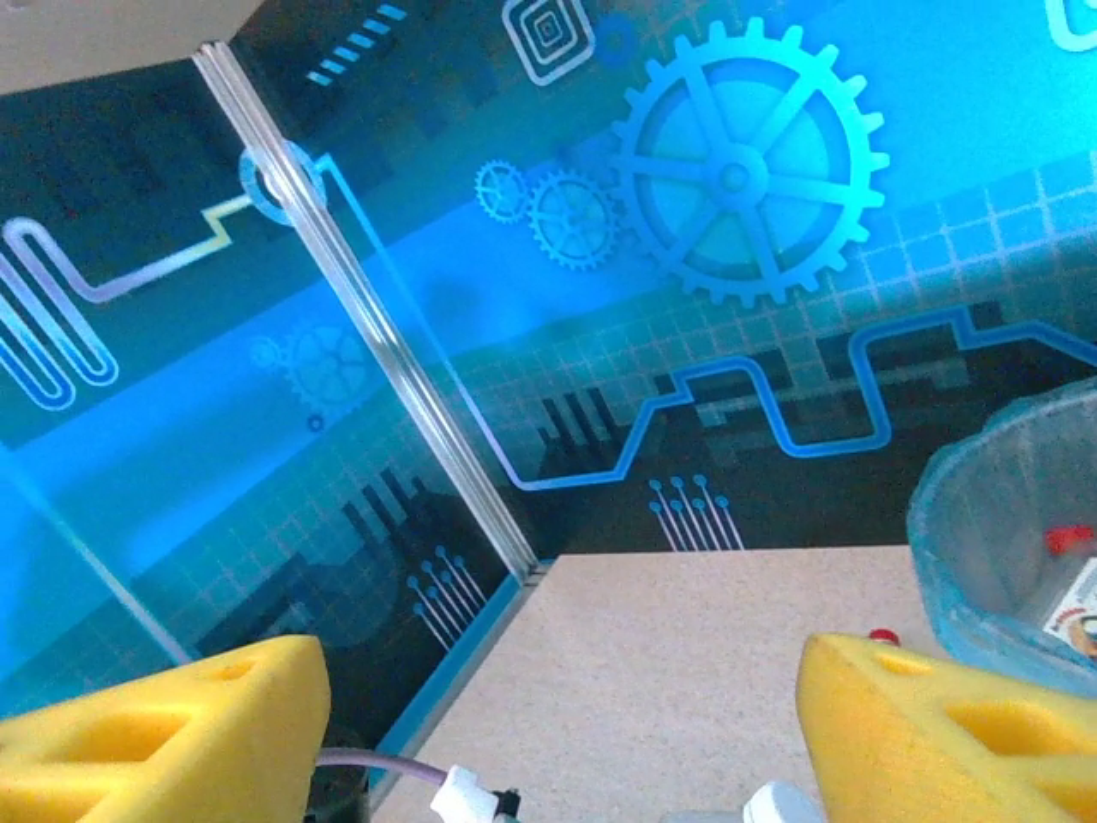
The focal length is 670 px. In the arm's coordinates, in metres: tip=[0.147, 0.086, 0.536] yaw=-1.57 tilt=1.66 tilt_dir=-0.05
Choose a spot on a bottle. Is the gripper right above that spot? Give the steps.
Bottle: at (1060, 607)
Going straight down, the gripper lands: below the picture
Error right in the picture ≈ 0.191 m
Error up in the picture ≈ 0.267 m
Picture right, in the arm's axes = (cos(yaw), sin(yaw)) = (cos(-1.57), sin(-1.57)) = (0.001, -1.000)
Picture up, in the arm's axes = (-sin(yaw), cos(yaw)) = (1.000, 0.001)
Move = error right × picture right + error up × picture up = 0.191 × (0.001, -1.000) + 0.267 × (1.000, 0.001) = (0.267, -0.191) m
Target = tip + move = (0.147, 0.086) + (0.267, -0.191) = (0.414, -0.105) m
Length of the move = √(0.267² + (-0.191)²) = 0.328 m
Lined up (within 0.02 m)? 0.328 ≥ 0.02, so no
